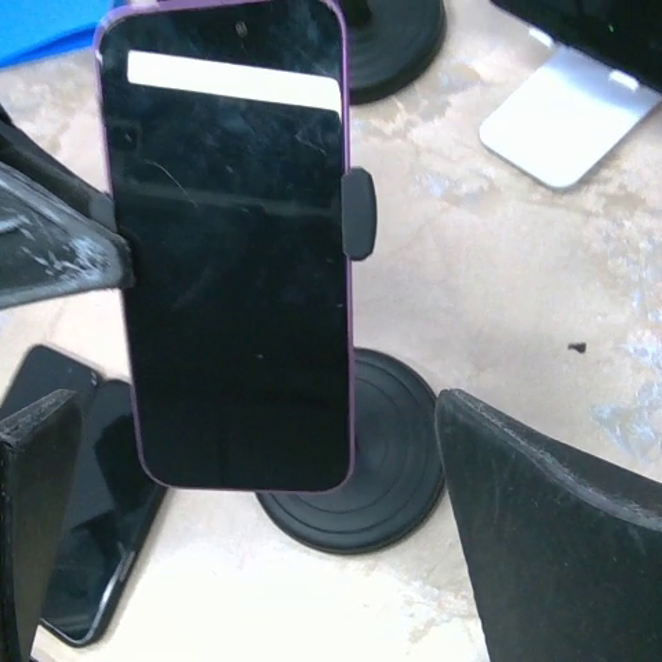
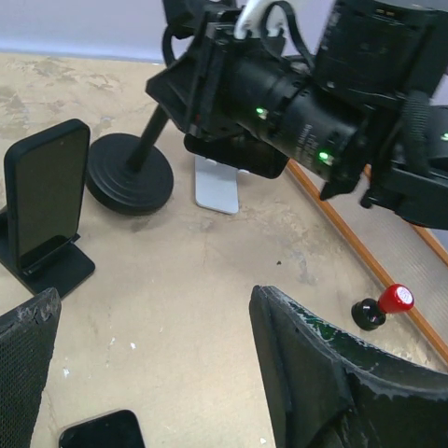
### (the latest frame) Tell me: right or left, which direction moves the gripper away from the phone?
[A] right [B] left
[A] right

